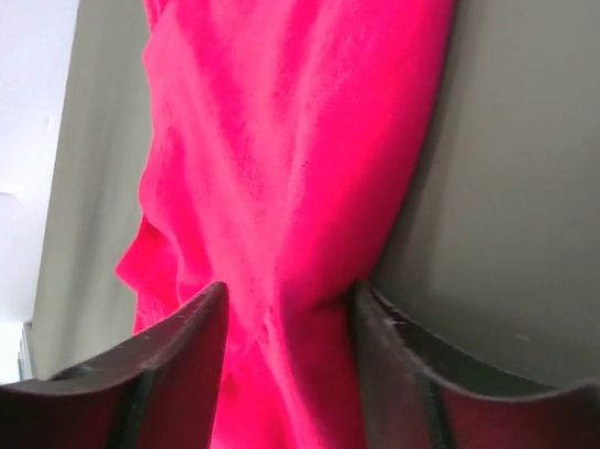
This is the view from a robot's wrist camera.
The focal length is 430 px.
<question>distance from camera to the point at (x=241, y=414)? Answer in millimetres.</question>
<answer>170</answer>
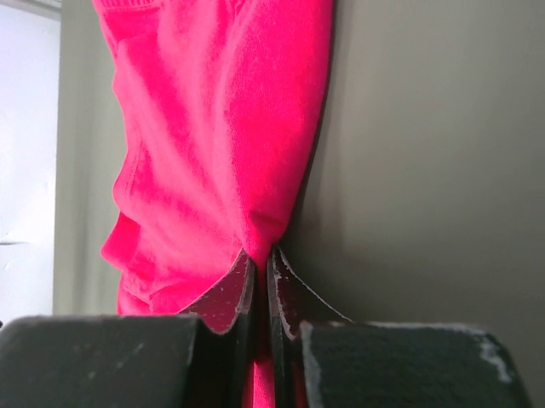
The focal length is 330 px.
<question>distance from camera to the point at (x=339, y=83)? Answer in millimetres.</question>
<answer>122</answer>
